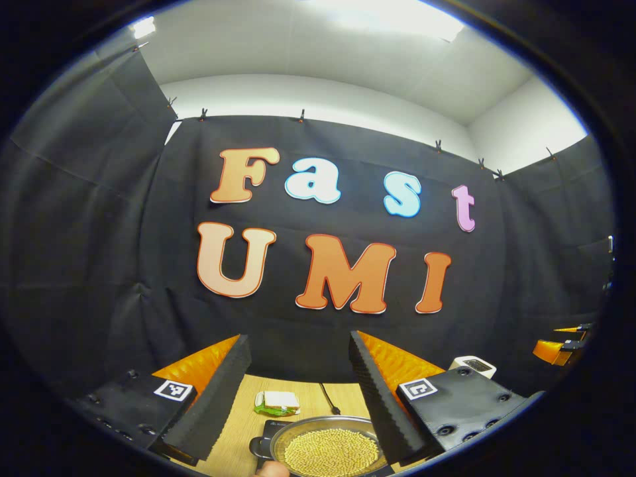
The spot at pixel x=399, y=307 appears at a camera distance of 73.4 centimetres.
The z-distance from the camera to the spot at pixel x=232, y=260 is 72.2 centimetres.
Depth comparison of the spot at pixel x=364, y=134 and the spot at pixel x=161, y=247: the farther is the spot at pixel x=364, y=134.
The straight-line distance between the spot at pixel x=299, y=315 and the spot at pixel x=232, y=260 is 33.1 centimetres.
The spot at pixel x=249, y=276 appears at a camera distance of 71.2 centimetres.
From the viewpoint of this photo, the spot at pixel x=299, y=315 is 70.3 centimetres away.
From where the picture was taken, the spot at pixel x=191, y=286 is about 69.9 centimetres away.
